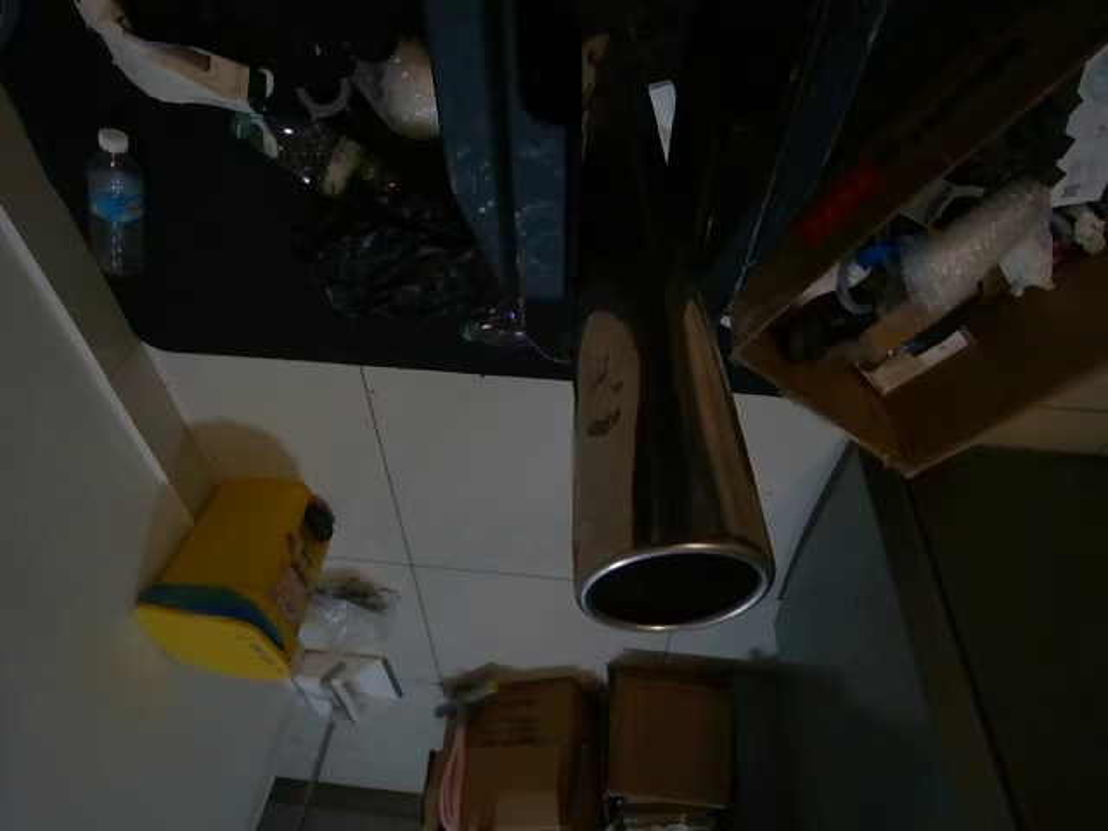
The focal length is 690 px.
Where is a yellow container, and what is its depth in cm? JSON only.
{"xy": [225, 606], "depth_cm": 92.5}
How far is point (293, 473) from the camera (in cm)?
107.1
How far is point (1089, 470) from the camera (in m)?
0.844
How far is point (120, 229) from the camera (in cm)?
73.9
